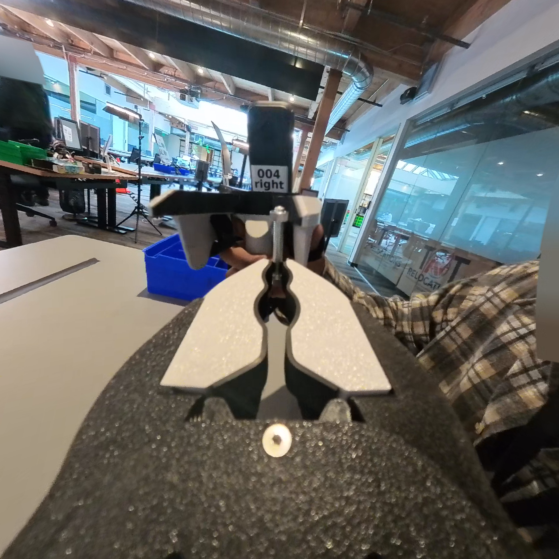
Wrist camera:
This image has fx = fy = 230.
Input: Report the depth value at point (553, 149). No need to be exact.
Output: Depth: 201 centimeters.
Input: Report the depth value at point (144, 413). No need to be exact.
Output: Depth: 6 centimeters.
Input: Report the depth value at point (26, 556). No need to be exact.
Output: Depth: 4 centimeters.
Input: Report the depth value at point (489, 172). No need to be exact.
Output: Depth: 252 centimeters.
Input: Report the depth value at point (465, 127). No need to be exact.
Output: Depth: 286 centimeters.
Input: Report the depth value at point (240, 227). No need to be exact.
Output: Depth: 22 centimeters.
